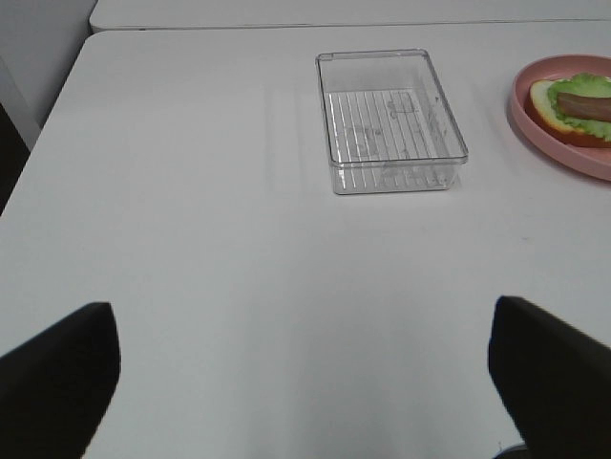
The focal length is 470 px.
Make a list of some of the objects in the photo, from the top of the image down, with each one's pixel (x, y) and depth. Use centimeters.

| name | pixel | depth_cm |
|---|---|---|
| sandwich | [576, 110] | 52.1 |
| pink plate | [593, 162] | 47.7 |

